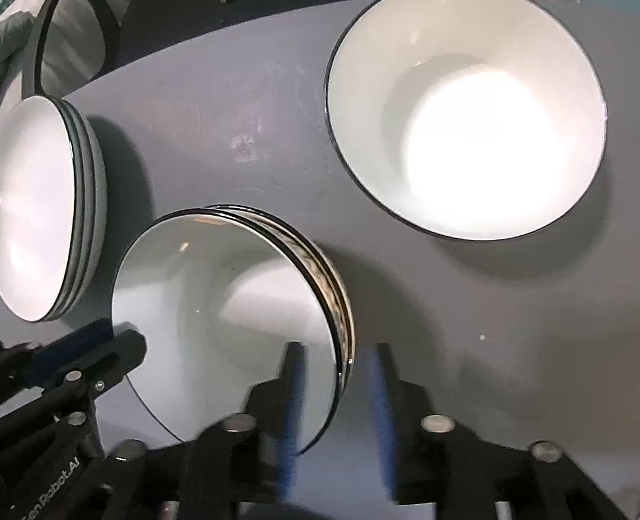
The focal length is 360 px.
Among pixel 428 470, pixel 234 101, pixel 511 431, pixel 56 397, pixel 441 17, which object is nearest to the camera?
pixel 428 470

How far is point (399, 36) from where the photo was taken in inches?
5.35

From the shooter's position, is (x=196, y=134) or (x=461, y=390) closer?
(x=461, y=390)

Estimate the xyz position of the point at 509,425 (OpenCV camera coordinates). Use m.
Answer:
(0.108, 0.095, 0.172)

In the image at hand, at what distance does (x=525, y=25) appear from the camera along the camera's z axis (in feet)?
0.359

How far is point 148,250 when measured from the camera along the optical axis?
0.147 meters

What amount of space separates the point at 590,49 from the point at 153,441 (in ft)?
1.323

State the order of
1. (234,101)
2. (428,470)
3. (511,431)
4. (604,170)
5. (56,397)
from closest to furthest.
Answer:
(428,470) < (56,397) < (604,170) < (511,431) < (234,101)

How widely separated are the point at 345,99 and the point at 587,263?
150 millimetres

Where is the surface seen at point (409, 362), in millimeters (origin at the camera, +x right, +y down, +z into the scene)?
(48, 55, 185)

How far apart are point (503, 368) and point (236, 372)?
5.72 inches

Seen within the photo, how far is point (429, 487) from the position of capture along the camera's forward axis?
64 mm

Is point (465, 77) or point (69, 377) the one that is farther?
point (465, 77)

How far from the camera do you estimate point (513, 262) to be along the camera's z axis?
167 mm

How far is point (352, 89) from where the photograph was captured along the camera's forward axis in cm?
13.9

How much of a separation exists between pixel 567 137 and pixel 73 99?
1.145 ft

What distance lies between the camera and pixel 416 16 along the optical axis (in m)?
0.127

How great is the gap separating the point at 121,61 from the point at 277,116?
19.01 inches

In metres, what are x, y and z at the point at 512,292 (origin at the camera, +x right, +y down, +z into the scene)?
(0.100, 0.016, 0.168)

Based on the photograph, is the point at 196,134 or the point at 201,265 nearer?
the point at 201,265

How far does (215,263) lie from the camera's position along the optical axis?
0.177 m

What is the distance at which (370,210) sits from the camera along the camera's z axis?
0.184 m

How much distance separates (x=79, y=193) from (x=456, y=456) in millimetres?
225
